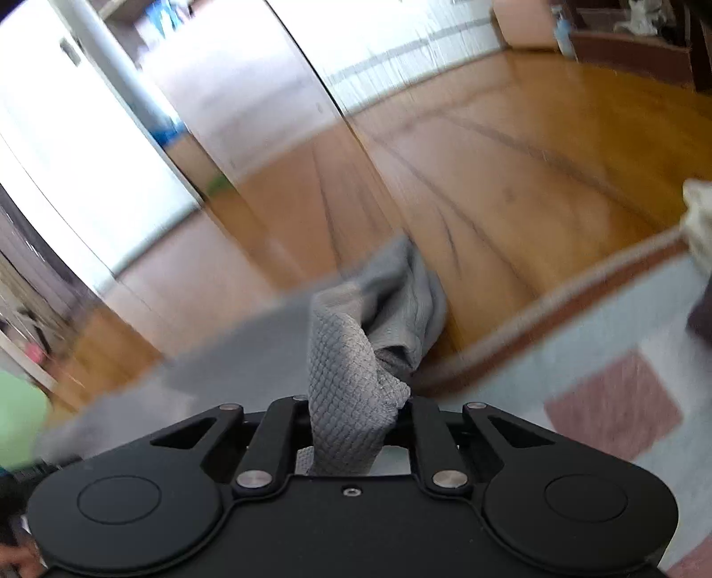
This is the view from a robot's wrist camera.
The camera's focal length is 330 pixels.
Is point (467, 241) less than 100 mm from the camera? Nope.
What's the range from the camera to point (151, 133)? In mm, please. I'd estimate 964 mm.
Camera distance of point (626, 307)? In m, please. Roughly 0.155 m from the viewpoint.
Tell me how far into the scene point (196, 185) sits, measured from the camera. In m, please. Maybe 1.126 m.
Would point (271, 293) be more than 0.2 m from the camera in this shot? Yep.
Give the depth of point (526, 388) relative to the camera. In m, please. The camera is 0.165 m from point (526, 388).
